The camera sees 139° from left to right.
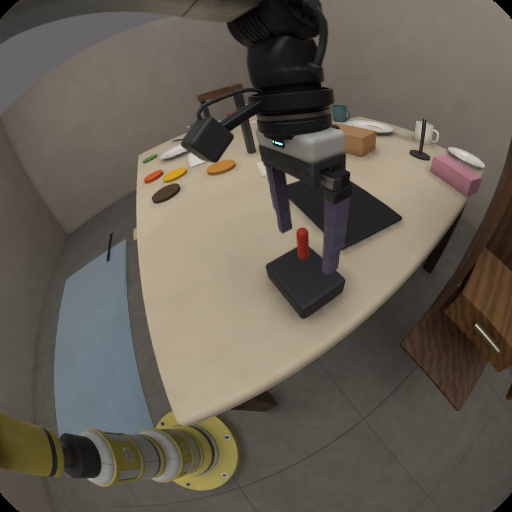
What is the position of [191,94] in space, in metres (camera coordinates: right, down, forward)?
(-0.968, -2.423, 2.401)

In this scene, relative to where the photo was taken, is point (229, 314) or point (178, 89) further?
point (178, 89)

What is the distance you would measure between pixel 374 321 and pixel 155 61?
377.4cm

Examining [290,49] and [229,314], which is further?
[229,314]

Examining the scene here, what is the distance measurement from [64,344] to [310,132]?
206.0 cm

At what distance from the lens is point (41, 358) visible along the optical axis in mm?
1027

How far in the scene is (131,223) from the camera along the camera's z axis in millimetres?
2096

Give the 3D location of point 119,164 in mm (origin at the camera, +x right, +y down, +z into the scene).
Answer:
(-2069, -1387, 2511)

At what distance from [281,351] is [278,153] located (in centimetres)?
23.5

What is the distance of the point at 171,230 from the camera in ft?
1.660

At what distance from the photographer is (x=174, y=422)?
0.695 meters

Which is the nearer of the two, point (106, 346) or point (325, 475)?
point (325, 475)

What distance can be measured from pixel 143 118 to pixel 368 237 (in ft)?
10.883

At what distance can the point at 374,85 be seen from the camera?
1.234 m

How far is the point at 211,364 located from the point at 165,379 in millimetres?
78

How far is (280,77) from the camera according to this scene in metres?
0.104

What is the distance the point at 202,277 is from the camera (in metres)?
0.376

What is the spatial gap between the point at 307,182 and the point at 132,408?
50.41 inches

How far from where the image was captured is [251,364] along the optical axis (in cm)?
25.4

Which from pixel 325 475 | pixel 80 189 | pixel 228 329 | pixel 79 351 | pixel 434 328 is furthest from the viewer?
pixel 80 189

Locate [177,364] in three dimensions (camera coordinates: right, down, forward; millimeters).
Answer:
(-116, 161, 268)

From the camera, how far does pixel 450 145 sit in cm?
96.2

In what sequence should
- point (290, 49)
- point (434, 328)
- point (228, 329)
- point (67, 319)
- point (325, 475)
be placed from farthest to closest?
point (67, 319) > point (325, 475) > point (434, 328) > point (228, 329) > point (290, 49)
